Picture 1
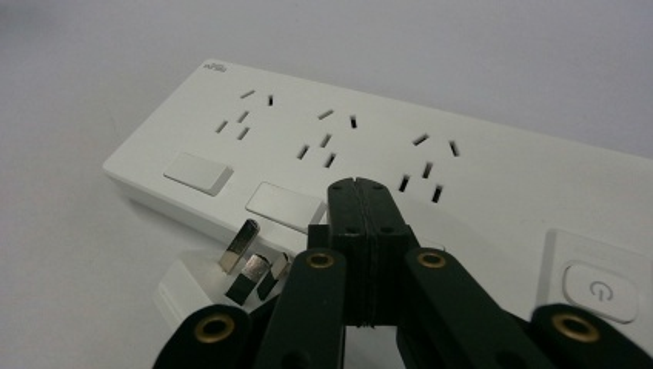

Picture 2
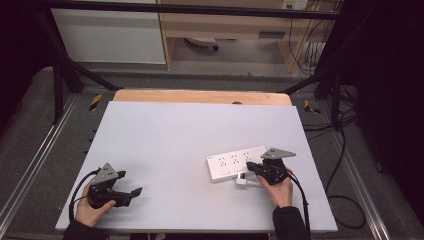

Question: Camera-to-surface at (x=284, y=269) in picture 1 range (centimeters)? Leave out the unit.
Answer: 11.4

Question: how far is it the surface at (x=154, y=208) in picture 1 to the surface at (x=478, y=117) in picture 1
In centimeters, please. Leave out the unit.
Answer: 17.0

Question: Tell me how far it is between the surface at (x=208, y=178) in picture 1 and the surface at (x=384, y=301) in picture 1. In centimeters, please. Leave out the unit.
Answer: 9.2

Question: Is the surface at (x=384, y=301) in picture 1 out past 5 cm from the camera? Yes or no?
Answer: yes

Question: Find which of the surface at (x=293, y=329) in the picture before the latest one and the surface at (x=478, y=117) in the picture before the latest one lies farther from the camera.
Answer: surface at (x=478, y=117) in the picture before the latest one

